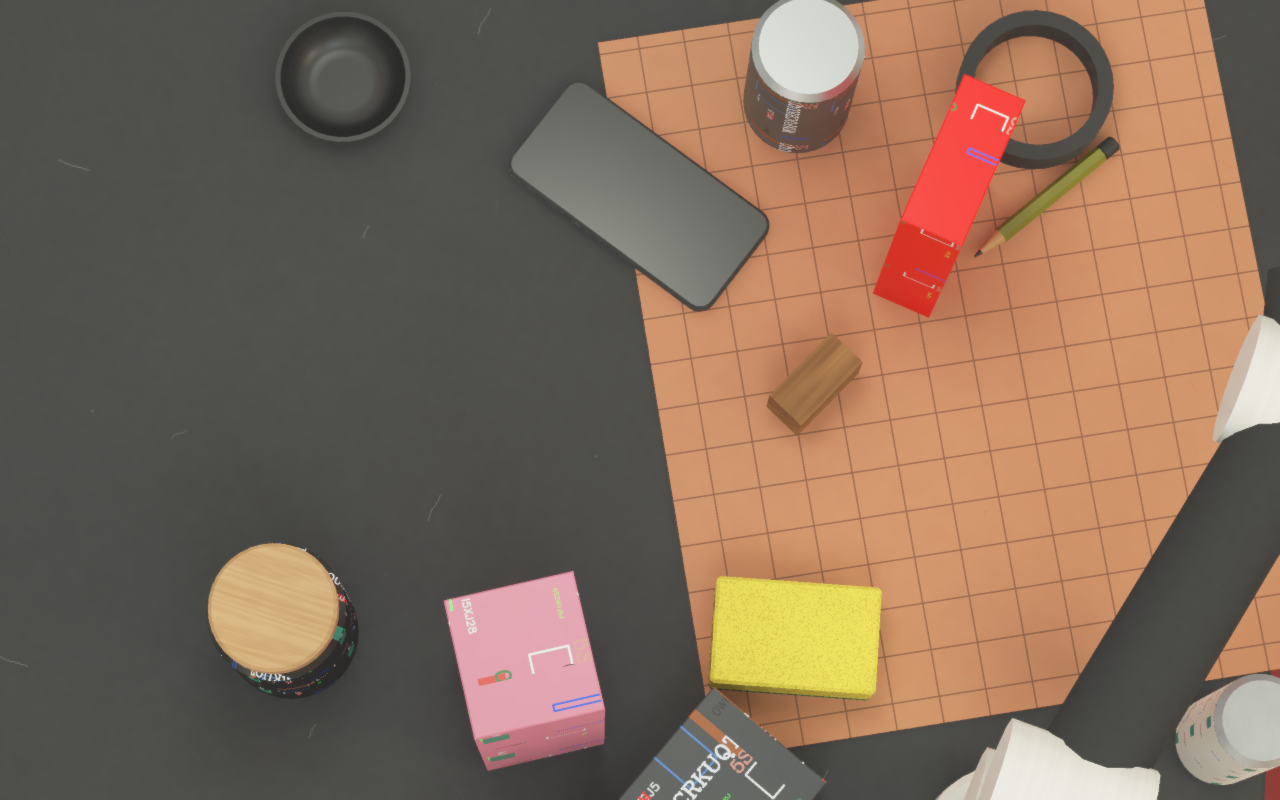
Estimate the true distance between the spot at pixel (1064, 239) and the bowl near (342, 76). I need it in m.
About 0.46 m
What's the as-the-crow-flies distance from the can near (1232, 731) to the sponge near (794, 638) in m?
About 0.26 m
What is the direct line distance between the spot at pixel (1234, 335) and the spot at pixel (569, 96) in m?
About 0.43 m
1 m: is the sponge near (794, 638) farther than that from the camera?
Yes
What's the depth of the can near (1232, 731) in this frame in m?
About 1.85 m
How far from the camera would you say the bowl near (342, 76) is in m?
About 2.04 m
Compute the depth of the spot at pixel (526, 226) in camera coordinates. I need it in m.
About 2.03 m
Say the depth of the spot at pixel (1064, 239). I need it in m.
About 2.03 m
